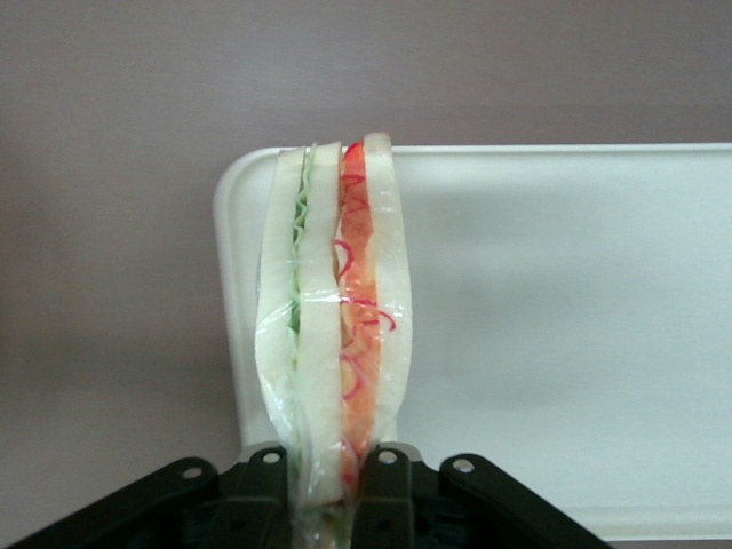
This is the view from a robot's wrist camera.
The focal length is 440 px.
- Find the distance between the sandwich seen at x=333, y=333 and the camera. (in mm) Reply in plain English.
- The sandwich seen at x=333, y=333 sits 125 millimeters from the camera.
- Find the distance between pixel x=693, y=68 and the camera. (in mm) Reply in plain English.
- Pixel x=693, y=68 sits 227 millimeters from the camera.
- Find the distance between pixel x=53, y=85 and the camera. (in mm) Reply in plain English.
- Pixel x=53, y=85 sits 228 millimeters from the camera.
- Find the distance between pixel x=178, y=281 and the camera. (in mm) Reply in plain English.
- Pixel x=178, y=281 sits 260 millimeters from the camera.
